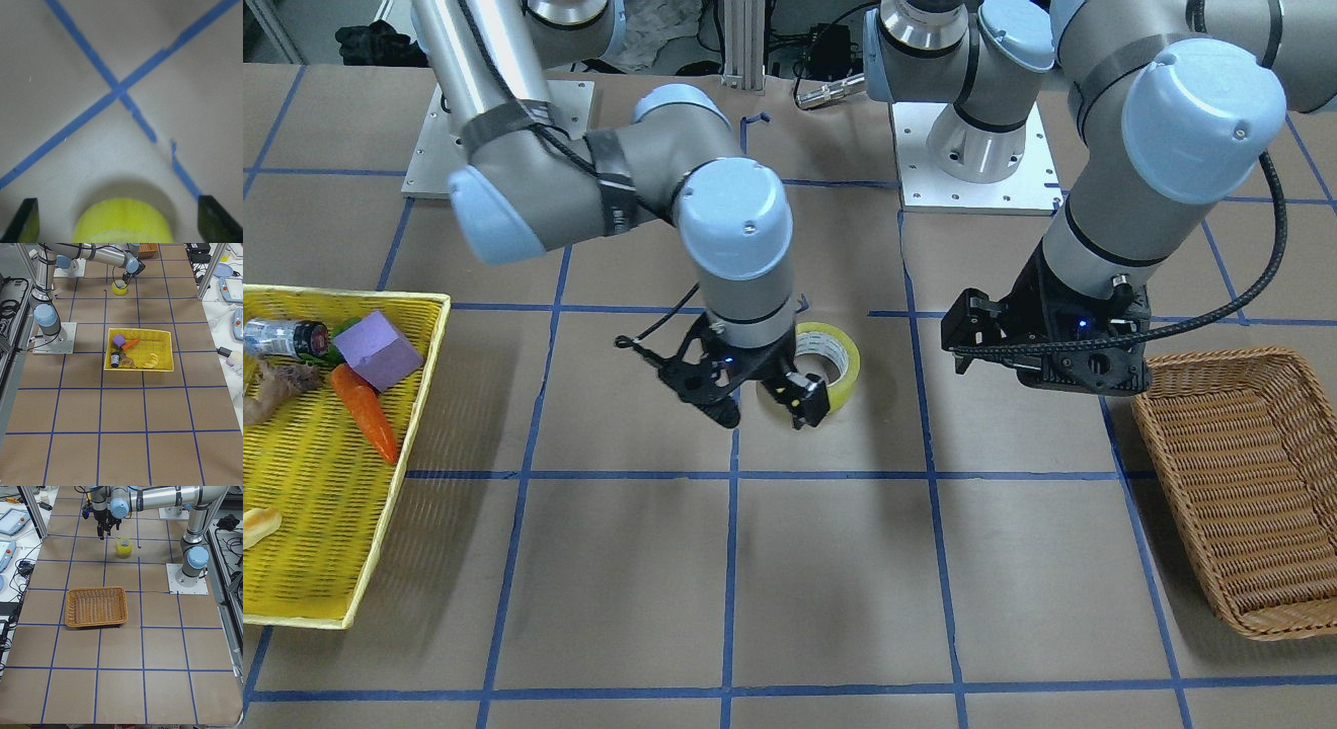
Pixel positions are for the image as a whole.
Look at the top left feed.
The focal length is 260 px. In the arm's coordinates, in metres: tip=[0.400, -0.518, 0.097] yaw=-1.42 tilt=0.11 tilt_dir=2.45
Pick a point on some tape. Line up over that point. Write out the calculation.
Tape: pixel (122, 220)
Going straight down, the gripper lands at: (117, 148)
Error right in the image ~ 0.004 m
Error up in the image ~ -0.060 m
Image right, in the arm's axes = (cos(yaw), sin(yaw)) = (cos(-1.42), sin(-1.42)) = (0.150, -0.989)
Image up, in the arm's axes = (-sin(yaw), cos(yaw)) = (0.989, 0.150)
Move = error right * image right + error up * image up = 0.004 * (0.150, -0.989) + (-0.060) * (0.989, 0.150) = (-0.059, -0.013) m
Goal = tip + move = (0.400, -0.518) + (-0.059, -0.013) = (0.341, -0.531) m
Distance to move = sqrt((-0.059)**2 + (-0.013)**2) = 0.060 m
Lined up to begin with (within 0.02 m)? 0.060 >= 0.02, so no
